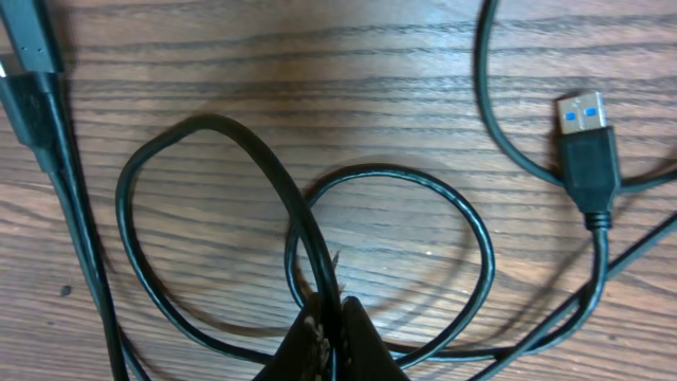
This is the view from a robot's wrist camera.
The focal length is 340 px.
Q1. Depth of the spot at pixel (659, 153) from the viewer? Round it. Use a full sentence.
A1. The camera sees the spot at pixel (659, 153) at a depth of 13 cm.

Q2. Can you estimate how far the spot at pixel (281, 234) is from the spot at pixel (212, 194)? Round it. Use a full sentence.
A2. The Euclidean distance from the spot at pixel (212, 194) to the spot at pixel (281, 234) measures 3 cm.

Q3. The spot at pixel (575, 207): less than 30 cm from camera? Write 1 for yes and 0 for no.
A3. 1

